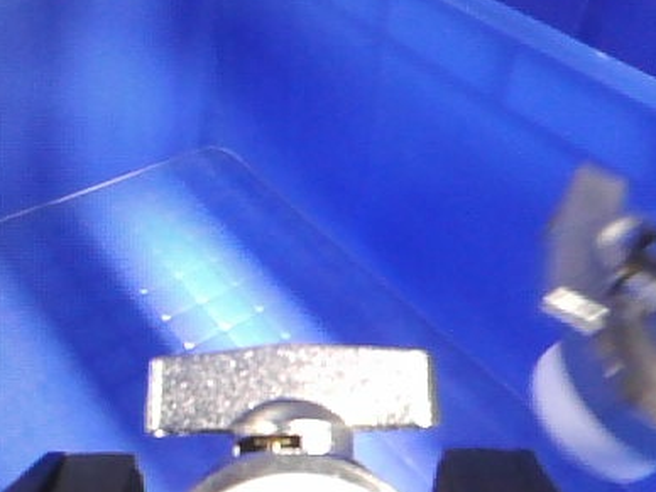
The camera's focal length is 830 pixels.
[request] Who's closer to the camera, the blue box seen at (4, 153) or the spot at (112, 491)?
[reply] The spot at (112, 491)
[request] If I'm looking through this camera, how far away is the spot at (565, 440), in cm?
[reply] 23.0 cm
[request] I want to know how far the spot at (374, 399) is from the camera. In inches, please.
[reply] 5.3 in
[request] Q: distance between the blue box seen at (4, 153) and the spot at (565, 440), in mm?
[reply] 304 mm
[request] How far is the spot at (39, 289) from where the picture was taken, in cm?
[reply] 39.1 cm
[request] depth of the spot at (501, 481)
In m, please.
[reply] 0.098 m
